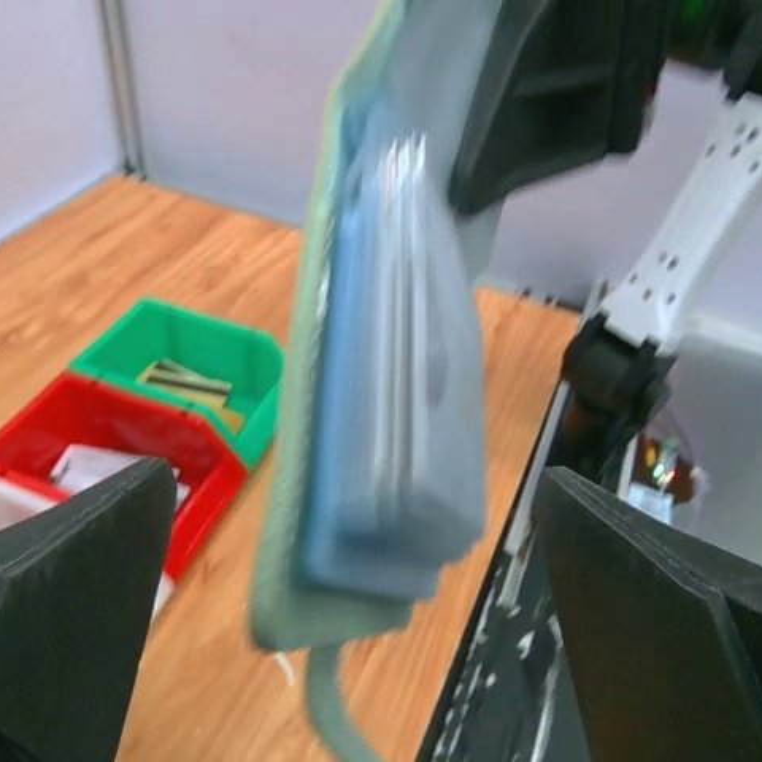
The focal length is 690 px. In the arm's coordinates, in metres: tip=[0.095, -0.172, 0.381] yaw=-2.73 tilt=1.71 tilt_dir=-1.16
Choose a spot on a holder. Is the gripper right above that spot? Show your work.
Holder: pixel (377, 365)
Where the gripper would land: (345, 473)
Gap right in the picture ~ 0.003 m
Gap up in the picture ~ -0.024 m (as if seen from straight overhead; perspective puts the point's pixel above the landing spot)
Picture right, in the arm's axes = (cos(yaw), sin(yaw)) = (cos(-2.73), sin(-2.73)) = (-0.916, -0.400)
Picture up, in the arm's axes = (-sin(yaw), cos(yaw)) = (0.400, -0.916)
Move = gap right * picture right + gap up * picture up = 0.003 * (-0.916, -0.400) + (-0.024) * (0.400, -0.916) = (-0.012, 0.021) m
Goal = tip + move = (0.095, -0.172) + (-0.012, 0.021) = (0.083, -0.151) m
Distance to move = sqrt((-0.012)**2 + 0.021**2) = 0.024 m
Lined up (within 0.02 m)? 0.024 >= 0.02, so no
